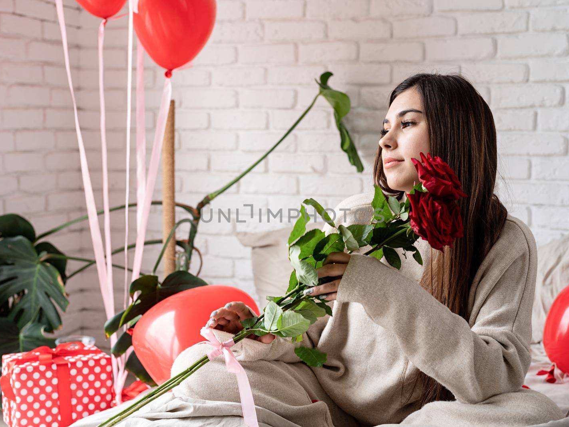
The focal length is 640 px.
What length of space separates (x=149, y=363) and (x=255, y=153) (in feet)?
3.75

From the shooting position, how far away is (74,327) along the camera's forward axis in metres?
2.96

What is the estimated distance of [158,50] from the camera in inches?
74.7

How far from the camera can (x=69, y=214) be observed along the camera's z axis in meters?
2.91

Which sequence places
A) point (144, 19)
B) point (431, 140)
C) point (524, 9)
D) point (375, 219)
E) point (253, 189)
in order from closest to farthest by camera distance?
1. point (375, 219)
2. point (431, 140)
3. point (144, 19)
4. point (524, 9)
5. point (253, 189)

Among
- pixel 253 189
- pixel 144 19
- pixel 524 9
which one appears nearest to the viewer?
pixel 144 19

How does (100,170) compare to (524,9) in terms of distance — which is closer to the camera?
(524,9)

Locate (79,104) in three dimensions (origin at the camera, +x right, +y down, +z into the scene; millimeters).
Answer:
(-931, -494, 2935)

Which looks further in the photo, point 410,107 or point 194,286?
point 194,286

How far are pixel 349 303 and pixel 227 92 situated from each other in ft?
4.44

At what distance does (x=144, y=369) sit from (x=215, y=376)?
72 centimetres

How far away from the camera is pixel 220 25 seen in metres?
2.65

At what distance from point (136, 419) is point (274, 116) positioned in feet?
5.25

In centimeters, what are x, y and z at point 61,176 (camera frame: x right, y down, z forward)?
(-98, -16, 285)

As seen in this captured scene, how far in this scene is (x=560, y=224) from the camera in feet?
7.48

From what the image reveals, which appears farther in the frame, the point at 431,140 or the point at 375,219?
the point at 431,140

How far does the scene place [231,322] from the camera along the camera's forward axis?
4.45 ft

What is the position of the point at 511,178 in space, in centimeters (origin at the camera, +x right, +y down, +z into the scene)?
(82, -13, 232)

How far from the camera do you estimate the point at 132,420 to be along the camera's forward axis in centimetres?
124

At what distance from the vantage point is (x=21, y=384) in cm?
177

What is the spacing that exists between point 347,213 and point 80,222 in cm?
175

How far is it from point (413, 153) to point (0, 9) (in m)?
1.87

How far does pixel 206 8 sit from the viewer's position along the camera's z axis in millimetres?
1878
